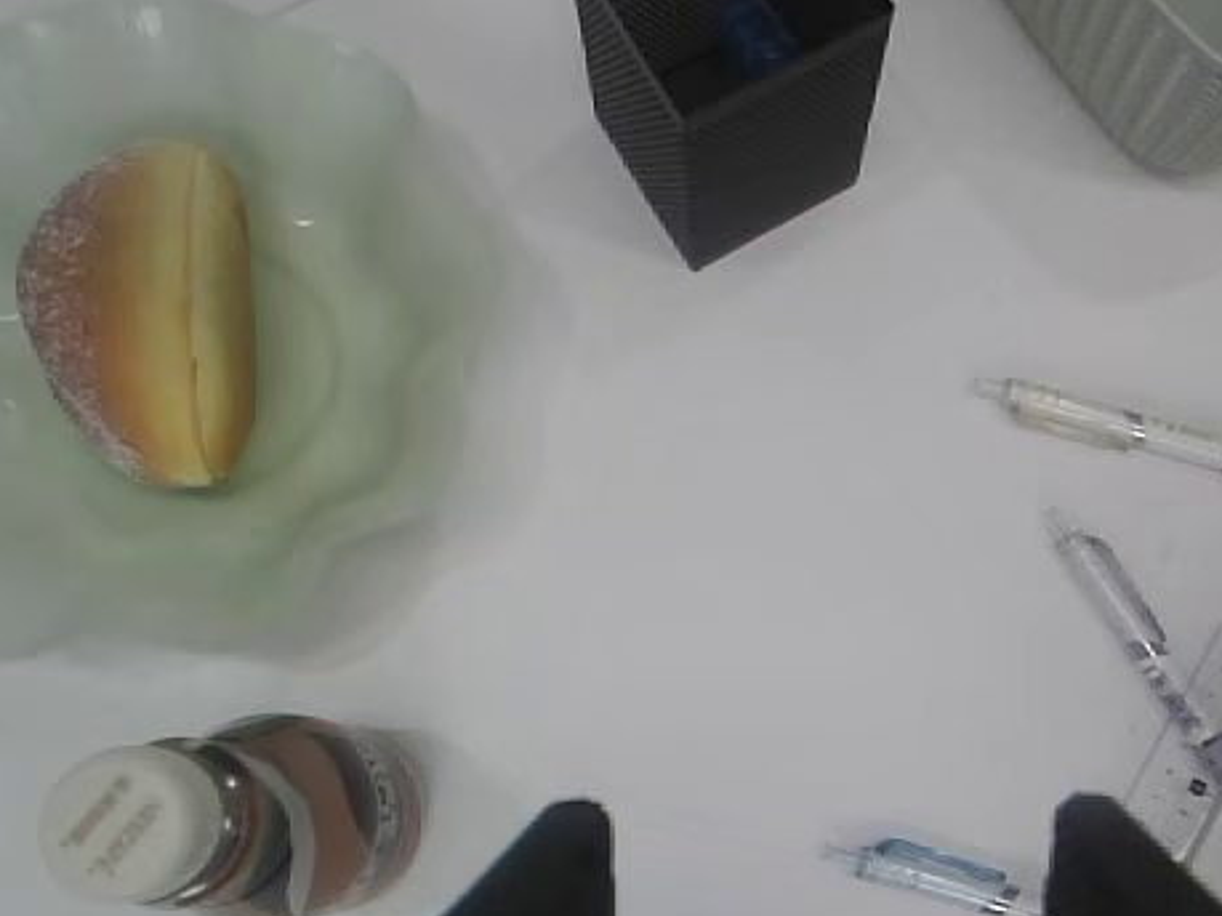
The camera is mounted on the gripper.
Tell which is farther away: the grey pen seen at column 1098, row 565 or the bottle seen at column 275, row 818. grey pen
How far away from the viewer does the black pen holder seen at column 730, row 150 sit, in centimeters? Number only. 39.5
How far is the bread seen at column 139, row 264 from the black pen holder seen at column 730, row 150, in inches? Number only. 7.1
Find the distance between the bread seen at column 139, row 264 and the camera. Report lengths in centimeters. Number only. 39.8
